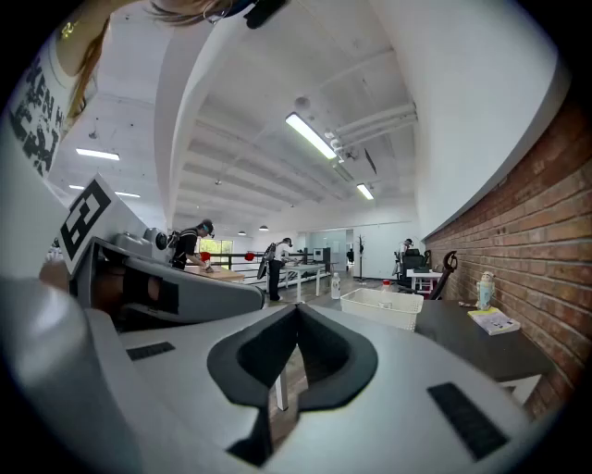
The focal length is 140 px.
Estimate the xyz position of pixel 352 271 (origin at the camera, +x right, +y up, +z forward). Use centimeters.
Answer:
(228.7, -149.4, 549.0)

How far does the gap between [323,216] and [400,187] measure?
337.2 cm

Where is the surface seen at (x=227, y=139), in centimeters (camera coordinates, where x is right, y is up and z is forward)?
(-151.2, 206.3, 244.6)

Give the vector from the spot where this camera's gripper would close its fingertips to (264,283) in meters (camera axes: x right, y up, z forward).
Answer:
(-0.982, -1.351, 3.797)

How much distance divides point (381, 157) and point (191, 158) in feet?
16.85

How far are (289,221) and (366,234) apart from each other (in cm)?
386.4

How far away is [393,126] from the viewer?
1402 mm

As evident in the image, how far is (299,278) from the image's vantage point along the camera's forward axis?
2894mm

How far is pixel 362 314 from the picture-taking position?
0.54m

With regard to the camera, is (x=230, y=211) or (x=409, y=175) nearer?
(x=409, y=175)

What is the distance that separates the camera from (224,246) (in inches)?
242.05

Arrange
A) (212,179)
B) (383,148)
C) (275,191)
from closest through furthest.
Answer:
(383,148) < (212,179) < (275,191)

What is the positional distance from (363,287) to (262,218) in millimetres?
5527

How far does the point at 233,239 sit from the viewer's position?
21.045ft

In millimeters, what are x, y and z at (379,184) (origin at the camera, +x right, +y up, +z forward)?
(2643, 1654, 3990)

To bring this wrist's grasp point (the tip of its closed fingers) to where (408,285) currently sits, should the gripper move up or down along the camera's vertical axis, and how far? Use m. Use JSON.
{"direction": "down", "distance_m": 1.004}

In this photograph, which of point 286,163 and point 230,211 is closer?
point 286,163

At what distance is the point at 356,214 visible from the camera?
18.252 ft

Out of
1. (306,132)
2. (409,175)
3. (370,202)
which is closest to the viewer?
(306,132)

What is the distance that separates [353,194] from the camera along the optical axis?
5599mm

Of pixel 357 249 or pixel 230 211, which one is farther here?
pixel 230 211

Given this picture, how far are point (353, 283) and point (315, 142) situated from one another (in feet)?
14.47

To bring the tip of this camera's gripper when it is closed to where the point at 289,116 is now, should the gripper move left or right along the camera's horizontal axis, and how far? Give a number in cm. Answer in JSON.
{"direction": "left", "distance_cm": 10.1}

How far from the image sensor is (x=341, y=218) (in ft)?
19.37

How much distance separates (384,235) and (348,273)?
2113 millimetres

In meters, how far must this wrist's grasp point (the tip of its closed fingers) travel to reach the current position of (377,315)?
0.58

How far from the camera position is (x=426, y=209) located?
2189 mm
